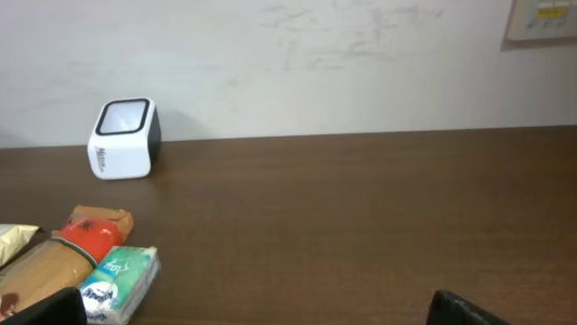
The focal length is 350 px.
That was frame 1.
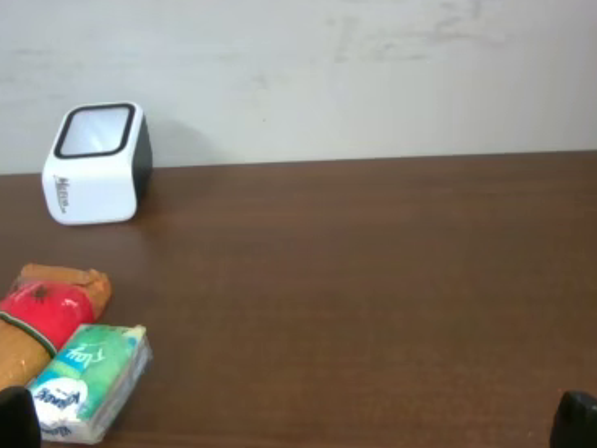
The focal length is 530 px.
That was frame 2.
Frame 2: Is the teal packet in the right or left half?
left
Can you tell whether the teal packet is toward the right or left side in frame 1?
left
